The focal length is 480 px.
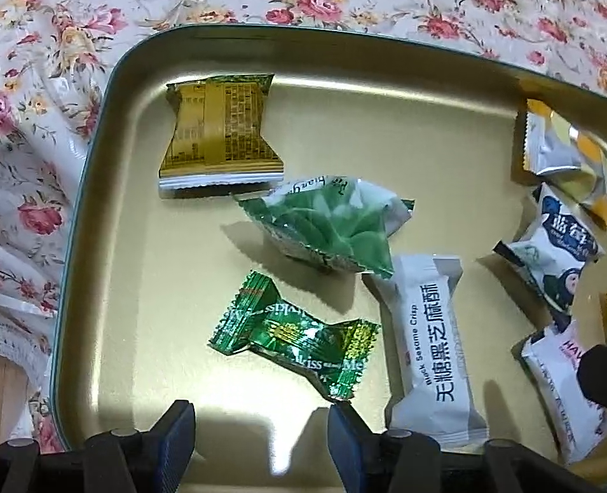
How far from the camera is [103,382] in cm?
16.9

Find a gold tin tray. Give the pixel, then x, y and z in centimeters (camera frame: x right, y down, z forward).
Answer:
(134, 244), at (-7.2, -0.2, 19.5)

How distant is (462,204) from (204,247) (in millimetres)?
127

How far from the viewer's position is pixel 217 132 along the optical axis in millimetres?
198

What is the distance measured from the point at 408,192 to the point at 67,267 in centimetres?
15.7

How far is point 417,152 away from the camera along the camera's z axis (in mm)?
237

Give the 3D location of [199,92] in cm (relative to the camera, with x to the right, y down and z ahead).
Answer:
(-4.6, -7.1, 20.4)

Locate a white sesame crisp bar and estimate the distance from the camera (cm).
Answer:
(433, 350), 17.5 cm

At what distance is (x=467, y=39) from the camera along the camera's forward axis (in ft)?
0.938

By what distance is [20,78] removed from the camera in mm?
218

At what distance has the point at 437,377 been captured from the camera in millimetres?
170

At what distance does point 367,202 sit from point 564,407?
0.427ft

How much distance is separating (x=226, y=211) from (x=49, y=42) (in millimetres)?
162

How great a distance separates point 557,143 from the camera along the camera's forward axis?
0.780 ft

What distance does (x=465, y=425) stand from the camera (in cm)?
16.9

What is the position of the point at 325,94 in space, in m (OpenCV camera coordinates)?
(0.012, -0.080, 0.242)

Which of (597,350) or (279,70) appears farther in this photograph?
(279,70)

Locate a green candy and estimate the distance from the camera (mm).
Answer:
[292, 333], 175 mm

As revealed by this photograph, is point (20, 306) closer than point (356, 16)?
No

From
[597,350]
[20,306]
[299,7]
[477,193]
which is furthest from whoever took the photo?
[20,306]
